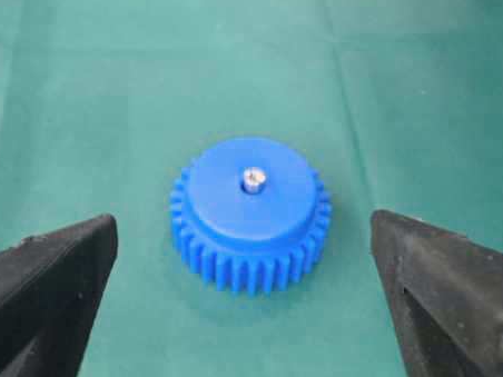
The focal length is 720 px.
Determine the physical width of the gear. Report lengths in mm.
89
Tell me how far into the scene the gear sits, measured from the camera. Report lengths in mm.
388
